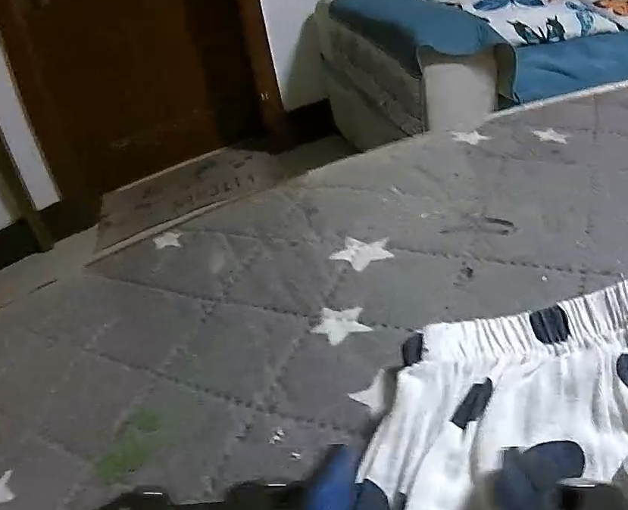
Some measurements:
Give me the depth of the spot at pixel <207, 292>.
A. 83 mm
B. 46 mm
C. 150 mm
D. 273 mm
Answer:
D
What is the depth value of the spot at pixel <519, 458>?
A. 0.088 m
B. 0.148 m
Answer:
B
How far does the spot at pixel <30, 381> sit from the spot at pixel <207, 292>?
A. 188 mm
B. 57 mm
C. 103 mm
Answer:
C
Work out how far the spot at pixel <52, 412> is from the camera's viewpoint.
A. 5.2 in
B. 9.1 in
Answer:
B
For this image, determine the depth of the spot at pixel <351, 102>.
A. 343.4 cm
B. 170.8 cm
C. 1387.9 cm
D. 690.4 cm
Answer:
B
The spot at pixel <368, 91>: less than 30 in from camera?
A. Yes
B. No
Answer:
B
